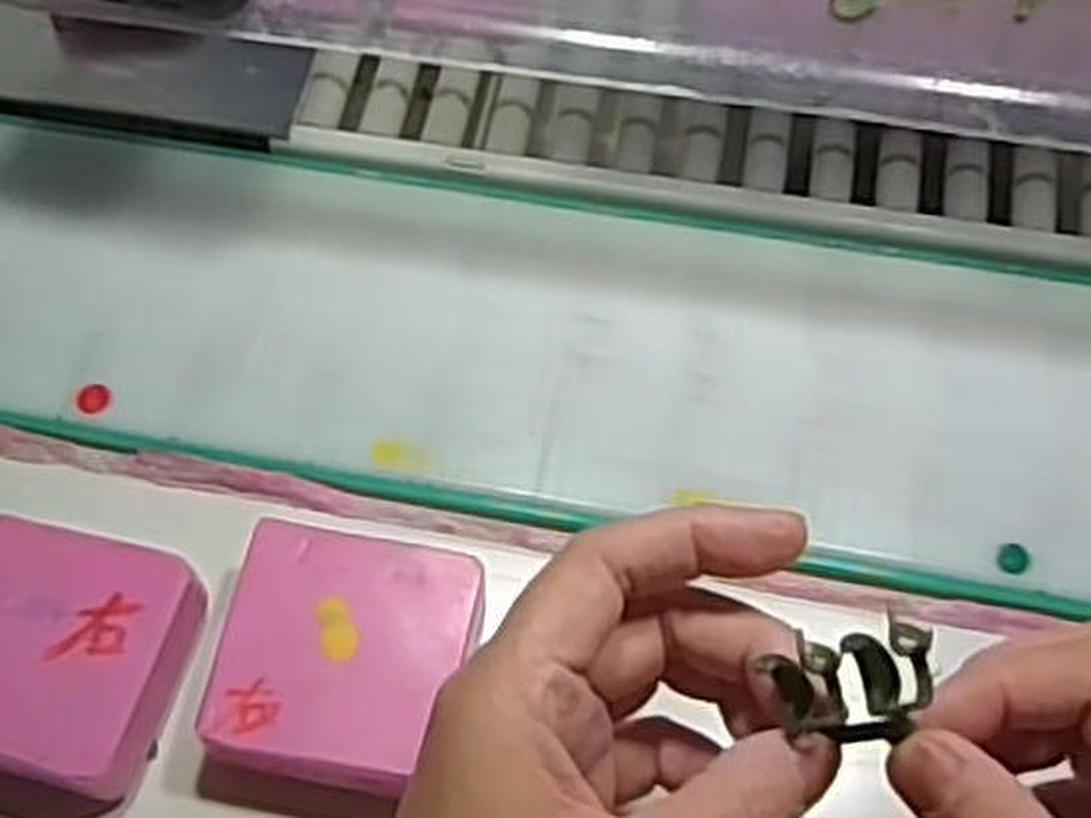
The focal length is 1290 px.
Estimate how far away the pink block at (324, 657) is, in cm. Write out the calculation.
Endpoints: (372, 535), (309, 783)
True size ≈ 7.2 cm
Size in the image = √((372 − 309)² + (783 − 535)²) = 256 px
Distance = focal length × true size ÷ size in the image = 1290 × 7.2 ÷ 256 = 36.3 cm
